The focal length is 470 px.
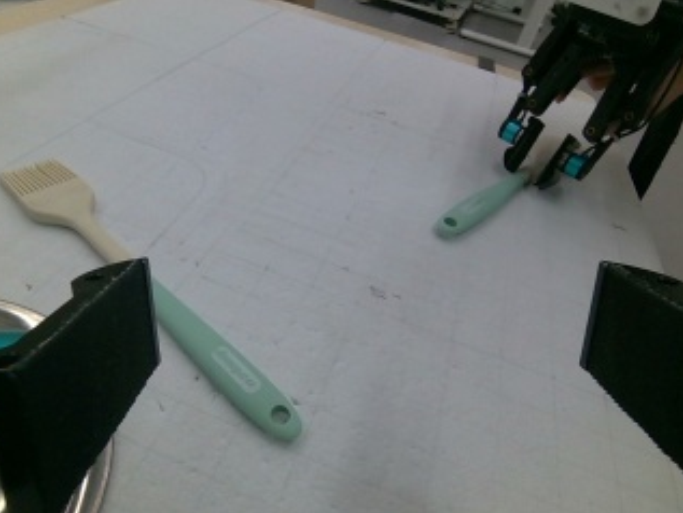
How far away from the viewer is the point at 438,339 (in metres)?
0.22

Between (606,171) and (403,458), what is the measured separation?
1.070ft

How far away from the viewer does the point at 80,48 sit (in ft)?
1.21

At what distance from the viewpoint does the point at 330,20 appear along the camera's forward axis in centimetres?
55.2

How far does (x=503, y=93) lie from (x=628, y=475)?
1.260 feet

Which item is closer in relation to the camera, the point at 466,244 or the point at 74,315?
the point at 74,315

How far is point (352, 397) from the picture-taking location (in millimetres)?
191

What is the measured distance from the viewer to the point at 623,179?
0.39 m

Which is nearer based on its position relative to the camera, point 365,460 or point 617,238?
point 365,460

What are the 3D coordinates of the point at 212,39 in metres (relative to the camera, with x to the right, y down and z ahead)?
(-0.121, -0.202, 0.431)

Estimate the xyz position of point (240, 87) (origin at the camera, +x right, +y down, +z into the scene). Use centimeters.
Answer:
(-8.1, -13.6, 37.2)

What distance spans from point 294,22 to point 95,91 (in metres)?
0.27

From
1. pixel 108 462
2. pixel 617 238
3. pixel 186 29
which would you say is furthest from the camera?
pixel 186 29

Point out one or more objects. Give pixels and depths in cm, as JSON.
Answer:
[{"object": "pastry brush", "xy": [203, 350], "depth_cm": 18.4}]

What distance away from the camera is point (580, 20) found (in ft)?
0.97

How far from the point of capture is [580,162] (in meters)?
0.32

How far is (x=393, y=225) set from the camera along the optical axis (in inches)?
11.03
